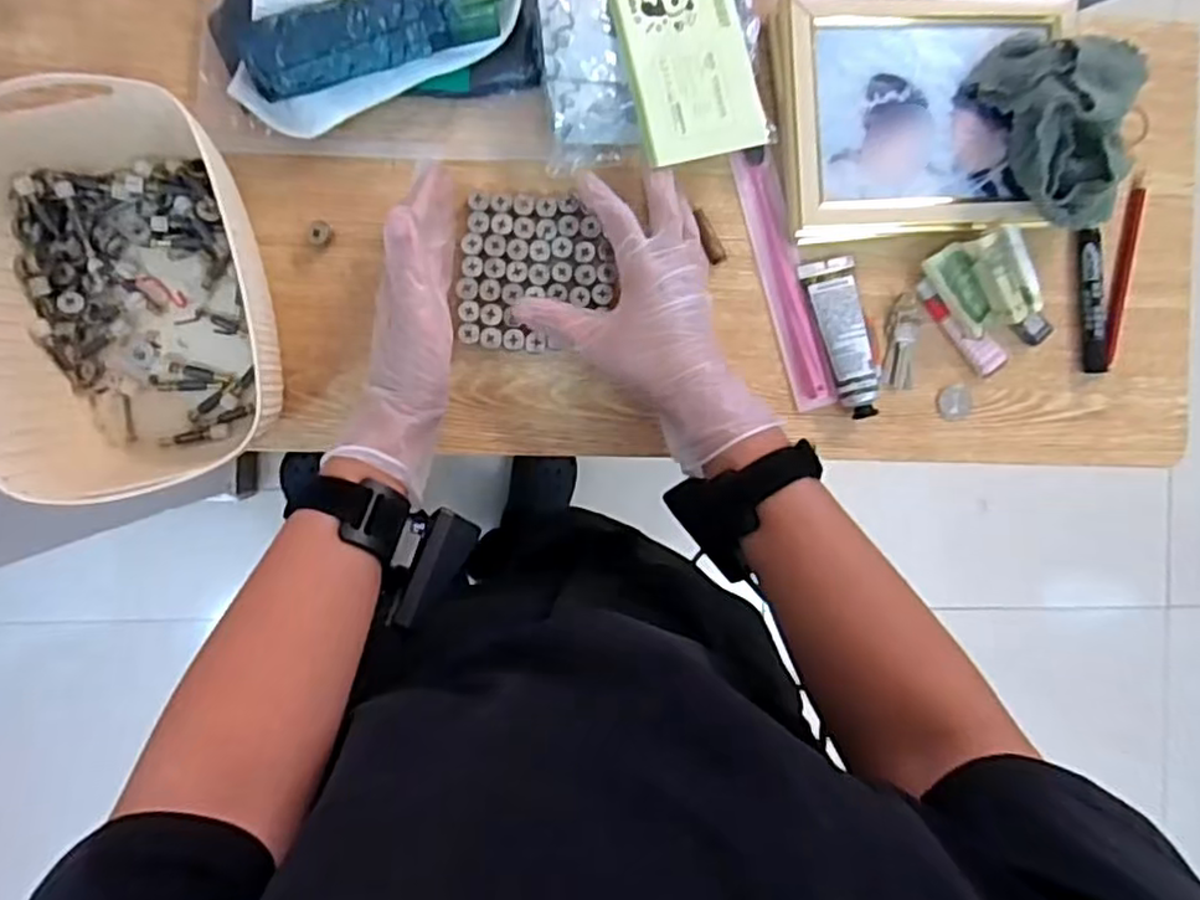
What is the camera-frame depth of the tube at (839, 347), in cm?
53.3
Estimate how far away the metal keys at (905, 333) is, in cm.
54.2
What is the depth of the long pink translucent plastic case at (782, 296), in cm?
53.4
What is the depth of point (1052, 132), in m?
0.473
